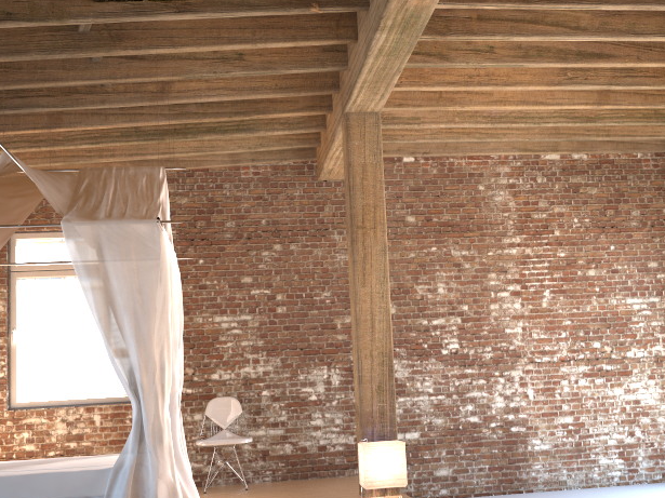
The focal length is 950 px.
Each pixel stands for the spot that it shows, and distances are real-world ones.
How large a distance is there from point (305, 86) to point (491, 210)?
3.32m

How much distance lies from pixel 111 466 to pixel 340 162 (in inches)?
160

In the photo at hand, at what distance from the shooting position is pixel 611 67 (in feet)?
27.1

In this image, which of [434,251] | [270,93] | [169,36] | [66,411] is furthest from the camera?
[434,251]

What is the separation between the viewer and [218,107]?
844cm

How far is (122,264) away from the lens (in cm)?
646

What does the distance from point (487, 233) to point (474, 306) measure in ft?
2.67

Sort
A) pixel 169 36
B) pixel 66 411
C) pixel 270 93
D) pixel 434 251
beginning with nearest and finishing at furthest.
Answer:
pixel 169 36
pixel 270 93
pixel 66 411
pixel 434 251

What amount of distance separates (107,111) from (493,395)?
16.2 ft

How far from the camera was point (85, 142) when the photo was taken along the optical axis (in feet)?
29.1

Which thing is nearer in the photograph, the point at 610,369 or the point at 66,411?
the point at 66,411

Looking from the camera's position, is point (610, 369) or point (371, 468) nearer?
point (371, 468)

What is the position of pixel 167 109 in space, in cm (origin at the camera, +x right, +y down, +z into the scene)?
(-143, -121, 839)

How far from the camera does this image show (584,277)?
10.4 m

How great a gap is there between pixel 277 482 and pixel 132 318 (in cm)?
391

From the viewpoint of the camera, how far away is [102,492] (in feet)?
20.5

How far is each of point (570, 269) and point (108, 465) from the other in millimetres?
5849

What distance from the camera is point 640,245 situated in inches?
416

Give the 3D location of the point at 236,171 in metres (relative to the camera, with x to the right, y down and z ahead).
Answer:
(-1.02, -0.83, 10.23)

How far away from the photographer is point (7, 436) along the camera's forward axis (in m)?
9.59

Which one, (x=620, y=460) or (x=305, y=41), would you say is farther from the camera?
(x=620, y=460)

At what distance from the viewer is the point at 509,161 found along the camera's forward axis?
1055 centimetres

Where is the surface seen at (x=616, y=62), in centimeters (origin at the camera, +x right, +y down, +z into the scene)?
(230, -151, 763)
